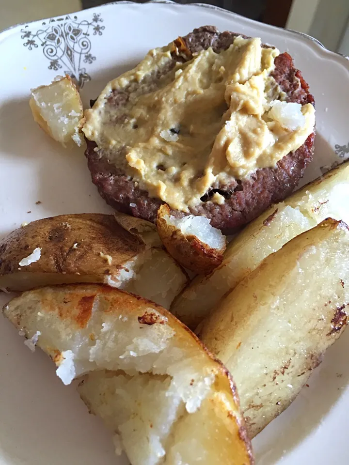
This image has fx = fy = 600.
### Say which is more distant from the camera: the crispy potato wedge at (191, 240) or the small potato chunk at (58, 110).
small potato chunk

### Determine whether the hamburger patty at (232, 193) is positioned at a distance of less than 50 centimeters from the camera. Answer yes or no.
yes

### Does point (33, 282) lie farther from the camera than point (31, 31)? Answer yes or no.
no

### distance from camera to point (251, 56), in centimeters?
26.4

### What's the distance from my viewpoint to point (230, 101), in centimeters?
25.2

